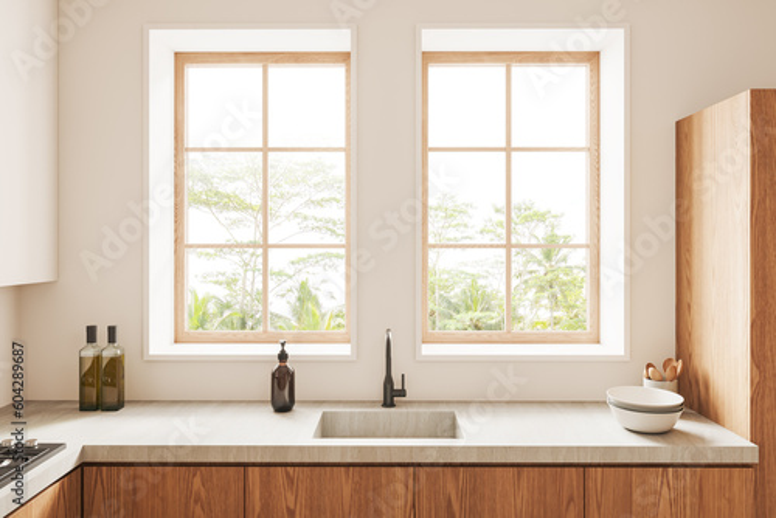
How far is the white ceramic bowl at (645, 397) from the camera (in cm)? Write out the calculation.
Opposite edges: (606, 395), (684, 401)
True size ≈ 26.7 cm
Size in pixels = √((684 − 606)² + (401 − 395)²) = 78 px
Focal length ≈ 550 px
Distance = focal length × true size / size in pixels = 550 × 26.7 / 78 = 188.3 cm
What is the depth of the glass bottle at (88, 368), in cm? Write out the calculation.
Opposite edges: (90, 325), (90, 411)
True size ≈ 31.8 cm
Size in pixels = 411 − 325 = 86 px
Distance = focal length × true size / size in pixels = 550 × 31.8 / 86 = 203.4 cm
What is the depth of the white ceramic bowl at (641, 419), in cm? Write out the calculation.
Opposite edges: (609, 408), (681, 414)
True size ≈ 22.4 cm
Size in pixels = √((681 − 609)² + (414 − 408)²) = 72 px
Distance = focal length × true size / size in pixels = 550 × 22.4 / 72 = 171.1 cm
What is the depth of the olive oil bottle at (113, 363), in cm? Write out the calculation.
Opposite edges: (112, 325), (112, 411)
True size ≈ 31.8 cm
Size in pixels = 411 − 325 = 86 px
Distance = focal length × true size / size in pixels = 550 × 31.8 / 86 = 203.4 cm
